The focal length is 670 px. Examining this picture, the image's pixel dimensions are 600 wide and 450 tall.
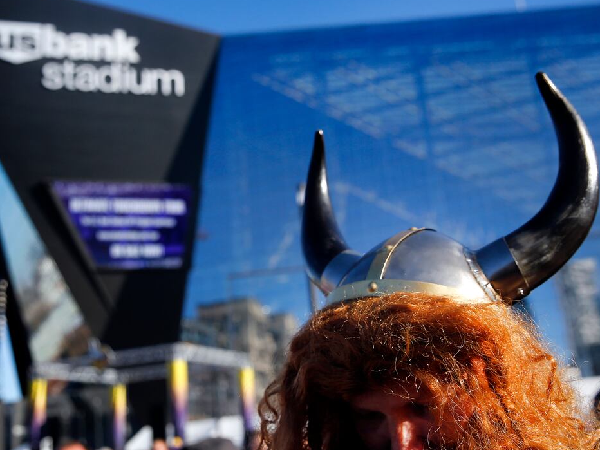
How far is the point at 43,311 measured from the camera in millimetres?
27668

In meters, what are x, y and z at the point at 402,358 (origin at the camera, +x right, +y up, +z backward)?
(0.16, -0.21, -1.09)

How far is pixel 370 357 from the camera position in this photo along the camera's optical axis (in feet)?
3.67

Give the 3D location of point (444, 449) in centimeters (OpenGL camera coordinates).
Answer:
(22, -35, -105)

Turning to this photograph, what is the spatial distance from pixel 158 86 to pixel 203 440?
86.3ft

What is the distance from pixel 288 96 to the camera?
115ft

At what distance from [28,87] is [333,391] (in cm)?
2857

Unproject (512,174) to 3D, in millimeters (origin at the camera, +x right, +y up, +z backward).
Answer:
(11285, 2671, -36104)

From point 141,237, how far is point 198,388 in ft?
27.1

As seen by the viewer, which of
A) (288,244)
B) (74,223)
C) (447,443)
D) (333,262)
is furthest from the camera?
(288,244)

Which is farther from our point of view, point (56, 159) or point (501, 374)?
point (56, 159)

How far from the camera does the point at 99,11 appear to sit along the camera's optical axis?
91.5 feet

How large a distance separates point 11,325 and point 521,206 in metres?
26.0

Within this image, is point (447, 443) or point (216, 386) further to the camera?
point (216, 386)

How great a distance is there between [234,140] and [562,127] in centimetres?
3444

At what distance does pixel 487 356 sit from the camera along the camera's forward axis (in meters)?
1.08

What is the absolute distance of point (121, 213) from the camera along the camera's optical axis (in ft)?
90.0

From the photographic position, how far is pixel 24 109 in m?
26.7

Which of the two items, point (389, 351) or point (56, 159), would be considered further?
point (56, 159)

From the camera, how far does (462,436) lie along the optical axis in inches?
40.7

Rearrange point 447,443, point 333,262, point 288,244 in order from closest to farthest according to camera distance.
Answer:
point 447,443, point 333,262, point 288,244

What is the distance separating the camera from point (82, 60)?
28.0 m

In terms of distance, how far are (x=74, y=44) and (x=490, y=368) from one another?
1159 inches
